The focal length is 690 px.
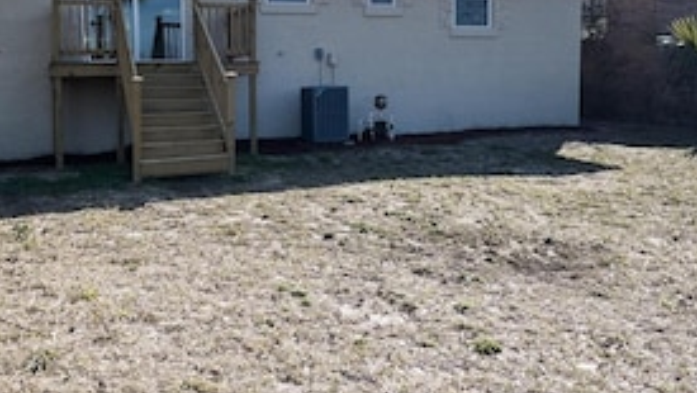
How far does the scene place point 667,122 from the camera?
50.0ft

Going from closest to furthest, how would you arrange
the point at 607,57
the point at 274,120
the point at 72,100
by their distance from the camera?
the point at 72,100 → the point at 274,120 → the point at 607,57

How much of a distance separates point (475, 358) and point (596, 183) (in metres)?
5.51

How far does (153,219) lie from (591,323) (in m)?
3.73

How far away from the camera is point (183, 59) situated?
10215 millimetres

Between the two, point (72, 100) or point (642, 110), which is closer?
point (72, 100)

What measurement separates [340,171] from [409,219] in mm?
2555

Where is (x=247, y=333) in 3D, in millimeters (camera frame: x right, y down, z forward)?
(-589, 755, 3841)

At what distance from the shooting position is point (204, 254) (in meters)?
5.24

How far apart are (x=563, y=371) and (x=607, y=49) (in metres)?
14.1

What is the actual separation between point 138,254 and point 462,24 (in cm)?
903

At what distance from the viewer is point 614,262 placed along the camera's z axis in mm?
5635

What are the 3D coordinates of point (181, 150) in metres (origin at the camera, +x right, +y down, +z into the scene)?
(-2.09, -0.56, 8.23)

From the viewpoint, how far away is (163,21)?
10.1 m

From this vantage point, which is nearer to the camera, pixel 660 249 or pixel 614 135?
pixel 660 249

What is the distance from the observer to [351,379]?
3.40m

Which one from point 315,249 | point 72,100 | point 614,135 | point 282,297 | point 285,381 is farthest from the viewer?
point 614,135

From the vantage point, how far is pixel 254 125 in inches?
391

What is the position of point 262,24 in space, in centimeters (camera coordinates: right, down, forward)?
(-141, -271, 1066)

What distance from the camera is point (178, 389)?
3128 millimetres

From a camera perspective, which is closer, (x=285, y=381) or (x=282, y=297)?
(x=285, y=381)

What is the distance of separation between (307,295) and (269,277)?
0.41 meters

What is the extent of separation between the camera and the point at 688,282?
206 inches
